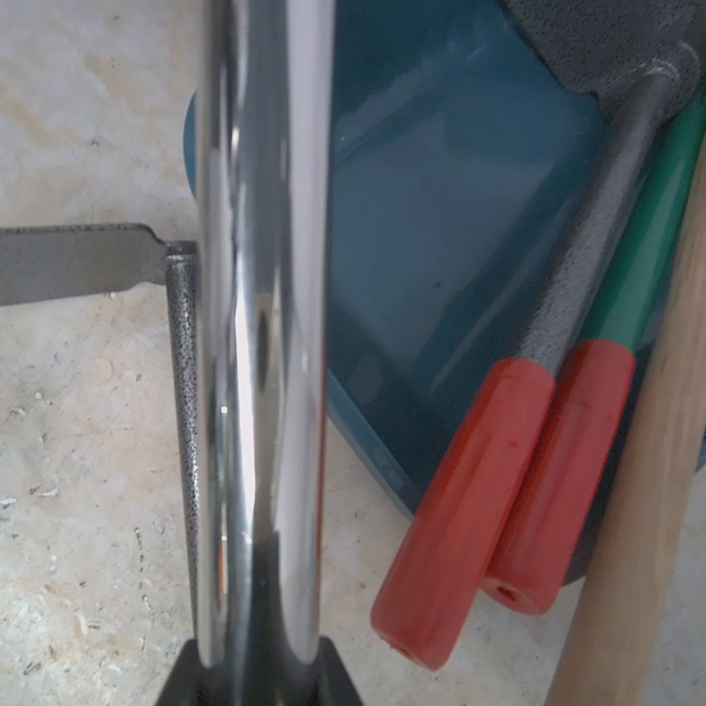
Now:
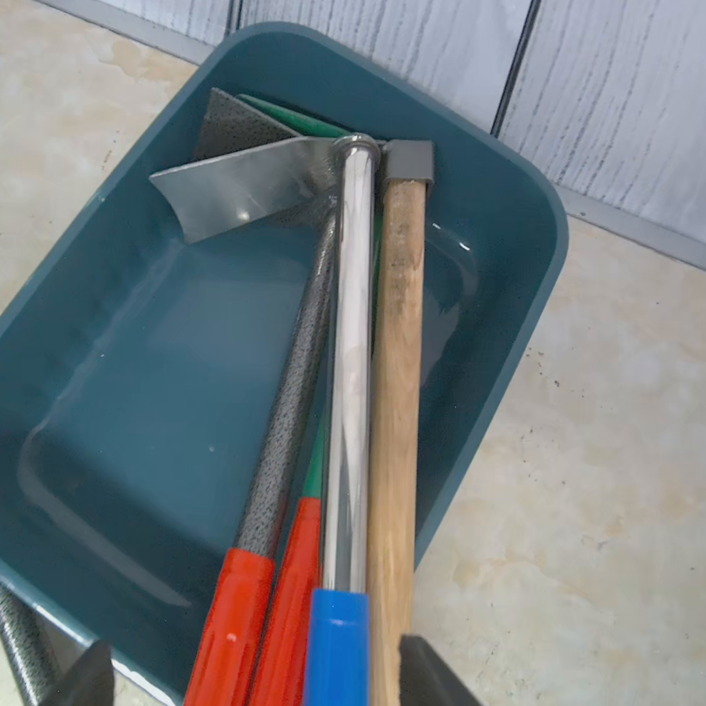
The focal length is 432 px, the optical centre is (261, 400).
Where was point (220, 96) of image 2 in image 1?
out of view
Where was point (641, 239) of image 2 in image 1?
out of view
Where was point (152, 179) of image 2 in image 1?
out of view
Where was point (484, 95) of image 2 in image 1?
out of view
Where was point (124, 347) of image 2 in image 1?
[373, 138]
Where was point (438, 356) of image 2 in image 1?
hidden
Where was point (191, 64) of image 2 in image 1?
out of view
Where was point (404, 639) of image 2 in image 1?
on the gripper
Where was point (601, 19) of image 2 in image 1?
out of view
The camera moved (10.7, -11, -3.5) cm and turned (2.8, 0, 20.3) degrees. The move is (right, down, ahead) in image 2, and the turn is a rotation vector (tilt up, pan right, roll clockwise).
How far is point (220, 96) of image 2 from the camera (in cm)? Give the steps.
Match in image 1: out of view, so can't triangulate
Depth ≈ 24.9 cm
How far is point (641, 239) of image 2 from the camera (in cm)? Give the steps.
Match in image 1: out of view, so can't triangulate
Depth ≈ 34.7 cm
